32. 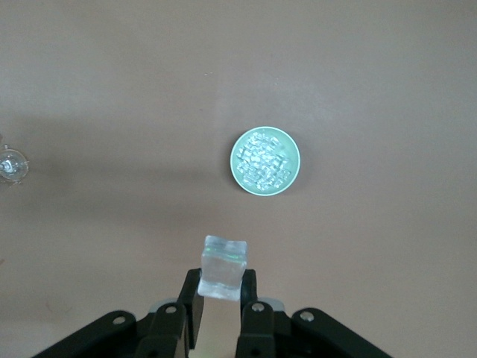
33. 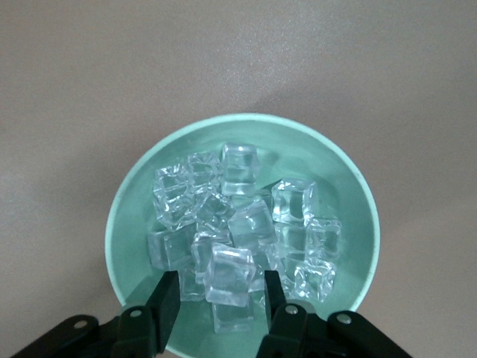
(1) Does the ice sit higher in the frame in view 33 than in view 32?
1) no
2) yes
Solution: 2
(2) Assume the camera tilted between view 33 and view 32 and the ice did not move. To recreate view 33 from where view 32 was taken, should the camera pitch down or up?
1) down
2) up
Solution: 1
